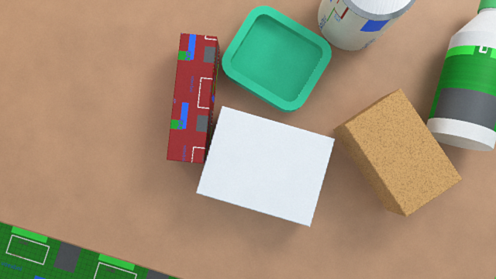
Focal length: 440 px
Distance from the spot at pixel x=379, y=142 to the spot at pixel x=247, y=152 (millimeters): 127
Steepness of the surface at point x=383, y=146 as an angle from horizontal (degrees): 0
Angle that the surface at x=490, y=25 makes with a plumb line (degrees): 51
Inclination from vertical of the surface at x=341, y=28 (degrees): 0
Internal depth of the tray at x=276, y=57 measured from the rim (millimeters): 12
